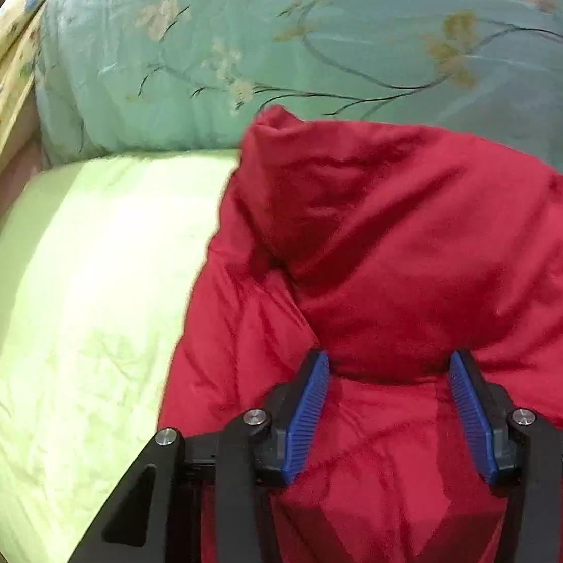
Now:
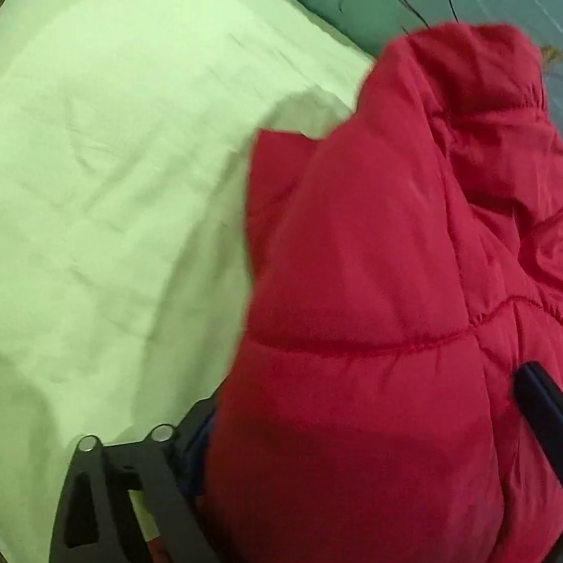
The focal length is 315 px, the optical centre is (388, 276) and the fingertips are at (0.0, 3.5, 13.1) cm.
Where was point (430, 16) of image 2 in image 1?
[330, 87]
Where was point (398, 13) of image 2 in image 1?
[306, 105]
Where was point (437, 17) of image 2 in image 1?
[335, 83]
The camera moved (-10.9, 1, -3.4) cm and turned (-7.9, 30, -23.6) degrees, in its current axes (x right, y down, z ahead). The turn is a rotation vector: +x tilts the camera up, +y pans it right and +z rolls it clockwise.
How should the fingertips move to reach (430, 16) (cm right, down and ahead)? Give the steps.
Same point in image 1: (330, 87)
Lens distortion: noticeable, but triangulation still works here
With the camera's turn undone = (330, 87) rotated by (7.9, -30, 23.6) degrees = (240, -77)
Parallax in x = 240 - 430 = -190 px
Pixels from centre = 240 - 388 = -148 px
Depth = (focal length * move right - pixels from centre * move ahead) / parallax = (315 * (-10.9) - (-148) * (-3.4)) / (-190) = (-3433.5 - 503.2) / (-190) = -3936.7 / (-190) = 20.7 cm
Right of the camera: about 3.8 cm
Down from the camera: about -23.1 cm
From the fingertips = (right, down, depth) - fingertips = (3.8, -23.1, 20.7) - (0.0, 3.5, 13.1) = (3.8, -26.6, 7.6) cm
Would the fingertips close on that exact spot? no
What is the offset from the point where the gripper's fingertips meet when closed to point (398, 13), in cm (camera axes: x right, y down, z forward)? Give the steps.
Same point in image 1: (306, 105)
Lens distortion: noticeable, but triangulation still works here
With the camera's turn undone = (306, 105) rotated by (7.9, -30, 23.6) degrees = (195, -84)
Parallax in x = 195 - 398 = -203 px
Pixels from centre = 195 - 388 = -193 px
Depth = (focal length * move right - pixels from centre * move ahead) / parallax = (315 * (-10.9) - (-193) * (-3.4)) / (-203) = (-3433.5 - 656.2) / (-203) = -4089.7 / (-203) = 20.1 cm
Right of the camera: about 0.9 cm
Down from the camera: about -22.7 cm
From the fingertips = (right, down, depth) - fingertips = (0.9, -22.7, 20.1) - (0.0, 3.5, 13.1) = (0.9, -26.2, 7.0) cm
Would the fingertips close on that exact spot? no
